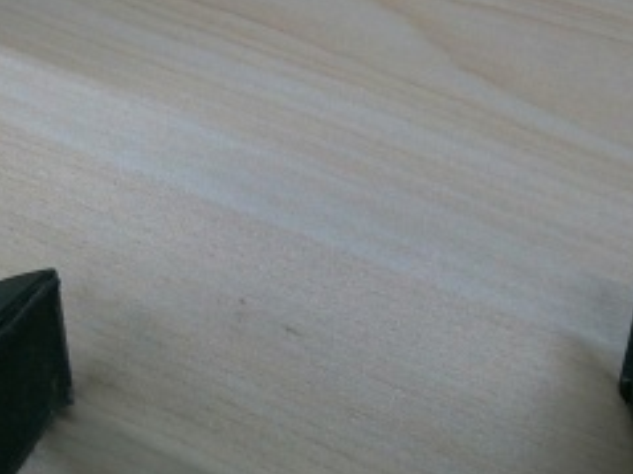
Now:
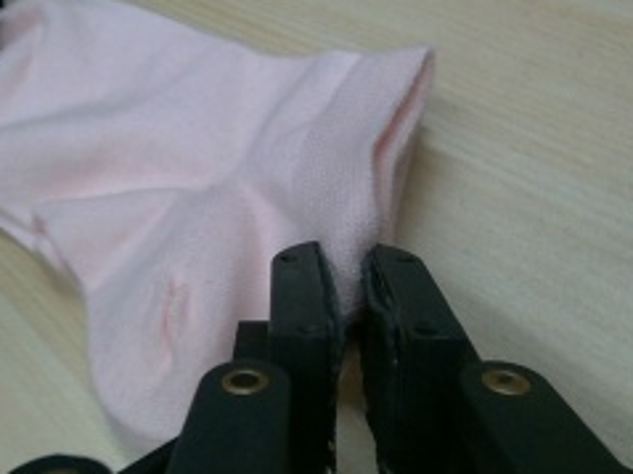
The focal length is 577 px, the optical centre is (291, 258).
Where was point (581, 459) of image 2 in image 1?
on the gripper
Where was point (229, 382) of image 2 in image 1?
on the gripper
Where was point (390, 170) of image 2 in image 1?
out of view
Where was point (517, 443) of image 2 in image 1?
on the gripper
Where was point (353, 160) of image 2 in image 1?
out of view
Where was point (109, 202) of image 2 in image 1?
out of view
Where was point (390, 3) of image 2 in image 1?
out of view
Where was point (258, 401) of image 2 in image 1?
on the gripper
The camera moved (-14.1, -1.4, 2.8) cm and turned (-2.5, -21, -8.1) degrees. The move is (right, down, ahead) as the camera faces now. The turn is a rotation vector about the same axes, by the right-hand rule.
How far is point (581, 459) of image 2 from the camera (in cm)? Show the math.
In image 1: it moves with the camera, so can't triangulate
Depth ~ 5.5 cm
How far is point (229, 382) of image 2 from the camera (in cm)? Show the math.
In image 1: it moves with the camera, so can't triangulate
Depth ~ 7.0 cm
